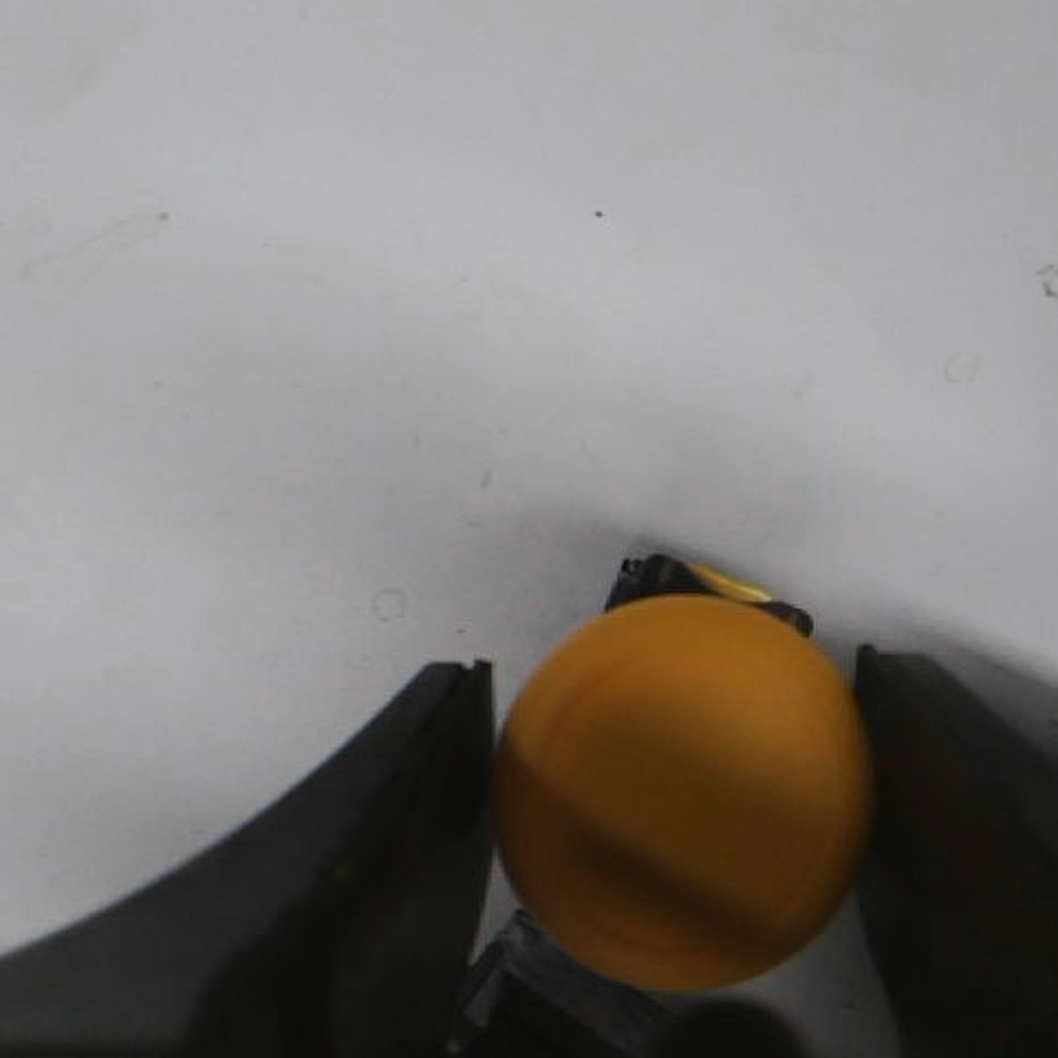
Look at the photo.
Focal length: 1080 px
The span of the yellow button from edge to edge is 1.5 inches.
When the white table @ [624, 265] and the yellow button are compared by camera distance, the farther is the white table.
From the yellow button @ [686, 790] to the white table it is 4.1 inches.
